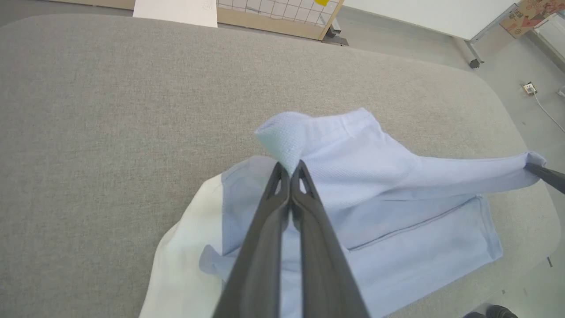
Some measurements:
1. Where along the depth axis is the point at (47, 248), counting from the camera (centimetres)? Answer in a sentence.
The point at (47, 248) has a depth from the camera of 17.8 cm.
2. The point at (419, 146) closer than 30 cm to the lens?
no
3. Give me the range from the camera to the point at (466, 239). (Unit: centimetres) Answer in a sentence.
The point at (466, 239) appears at a camera distance of 31.0 cm.
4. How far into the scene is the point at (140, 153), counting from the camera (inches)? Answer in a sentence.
The point at (140, 153) is at a depth of 8.8 in.
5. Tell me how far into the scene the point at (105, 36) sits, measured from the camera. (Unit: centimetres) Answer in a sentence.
Relative to the camera, the point at (105, 36) sits at a depth of 26.5 cm.
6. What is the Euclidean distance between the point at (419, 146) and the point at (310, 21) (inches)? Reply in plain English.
Straight-line distance, the point at (419, 146) to the point at (310, 21): 26.8 in.
